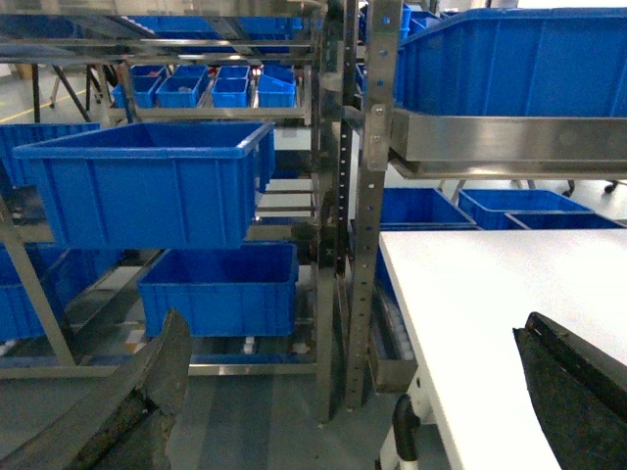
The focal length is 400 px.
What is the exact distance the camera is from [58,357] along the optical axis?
0.983 m

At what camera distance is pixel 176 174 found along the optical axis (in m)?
0.610

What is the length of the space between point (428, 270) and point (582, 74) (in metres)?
0.382

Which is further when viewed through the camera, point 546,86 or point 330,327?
point 330,327

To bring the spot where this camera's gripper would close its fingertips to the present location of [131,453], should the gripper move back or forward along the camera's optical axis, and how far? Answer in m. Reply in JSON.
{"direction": "back", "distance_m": 0.021}

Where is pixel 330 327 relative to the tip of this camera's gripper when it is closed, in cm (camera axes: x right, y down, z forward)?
(1.3, 17.8, 85.8)

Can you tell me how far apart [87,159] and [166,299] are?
54.4 cm

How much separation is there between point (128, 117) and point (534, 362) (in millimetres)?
1525

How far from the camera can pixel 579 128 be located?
2.010 feet

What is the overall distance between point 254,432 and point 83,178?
0.849 m

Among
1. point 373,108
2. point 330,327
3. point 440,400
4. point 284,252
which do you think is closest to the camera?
point 440,400

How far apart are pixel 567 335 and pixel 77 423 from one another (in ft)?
0.333

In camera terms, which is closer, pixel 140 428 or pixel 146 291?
pixel 140 428

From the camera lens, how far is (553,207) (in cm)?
162.7

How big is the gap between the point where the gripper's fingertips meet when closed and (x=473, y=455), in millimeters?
299

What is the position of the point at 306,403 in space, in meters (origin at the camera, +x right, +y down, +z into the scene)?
(-0.047, 0.492, 1.220)

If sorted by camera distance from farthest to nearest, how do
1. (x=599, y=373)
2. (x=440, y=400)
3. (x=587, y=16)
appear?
(x=587, y=16) > (x=440, y=400) > (x=599, y=373)

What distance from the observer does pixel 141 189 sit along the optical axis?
620mm

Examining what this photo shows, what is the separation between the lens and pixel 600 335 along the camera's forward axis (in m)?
0.462

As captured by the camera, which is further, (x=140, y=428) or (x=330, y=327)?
(x=330, y=327)

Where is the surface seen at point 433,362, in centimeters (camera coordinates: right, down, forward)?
(11.9, 12.6, 42.2)

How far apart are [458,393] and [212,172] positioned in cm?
45.8

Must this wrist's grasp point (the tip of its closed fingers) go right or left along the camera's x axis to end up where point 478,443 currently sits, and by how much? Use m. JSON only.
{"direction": "right", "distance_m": 0.126}

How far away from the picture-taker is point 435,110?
0.744 m

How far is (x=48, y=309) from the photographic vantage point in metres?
0.913

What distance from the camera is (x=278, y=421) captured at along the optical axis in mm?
1168

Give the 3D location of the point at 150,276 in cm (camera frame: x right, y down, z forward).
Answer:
(-48.3, 9.1, 112.0)
